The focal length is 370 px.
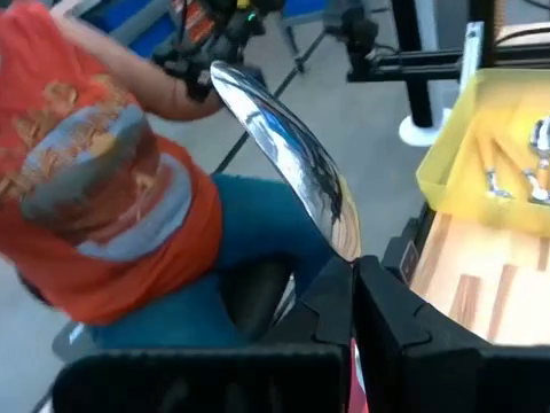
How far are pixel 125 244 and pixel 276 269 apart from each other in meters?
0.34

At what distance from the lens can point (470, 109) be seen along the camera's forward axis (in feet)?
1.85

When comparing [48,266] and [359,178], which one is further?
[359,178]

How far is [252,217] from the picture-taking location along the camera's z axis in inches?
32.90

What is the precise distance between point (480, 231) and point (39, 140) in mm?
620

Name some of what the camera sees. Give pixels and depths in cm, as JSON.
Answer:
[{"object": "yellow tray", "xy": [528, 138], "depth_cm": 51.5}, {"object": "orange shirt", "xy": [83, 195], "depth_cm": 59.8}, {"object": "plain silver spoon", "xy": [289, 150], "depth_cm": 9.6}]

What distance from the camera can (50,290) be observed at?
0.69 m

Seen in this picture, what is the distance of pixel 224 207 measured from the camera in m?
0.84

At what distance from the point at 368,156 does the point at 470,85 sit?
133.9 cm

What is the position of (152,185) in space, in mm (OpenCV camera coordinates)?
(-214, -37, 688)

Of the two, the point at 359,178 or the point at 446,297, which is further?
the point at 359,178

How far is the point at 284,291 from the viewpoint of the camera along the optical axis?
925 mm

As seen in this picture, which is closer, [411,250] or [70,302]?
[411,250]

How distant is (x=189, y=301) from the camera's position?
747 millimetres

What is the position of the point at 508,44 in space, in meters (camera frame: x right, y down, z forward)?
(0.442, -0.308, 0.660)

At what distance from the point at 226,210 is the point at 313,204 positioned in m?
0.76

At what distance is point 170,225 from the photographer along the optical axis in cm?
72.4

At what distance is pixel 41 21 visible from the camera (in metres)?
0.60
